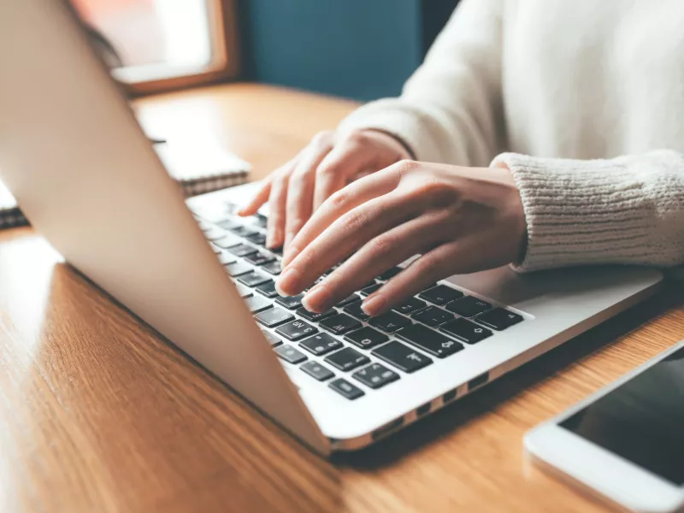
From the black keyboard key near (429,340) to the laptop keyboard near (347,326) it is 0.043 meters.
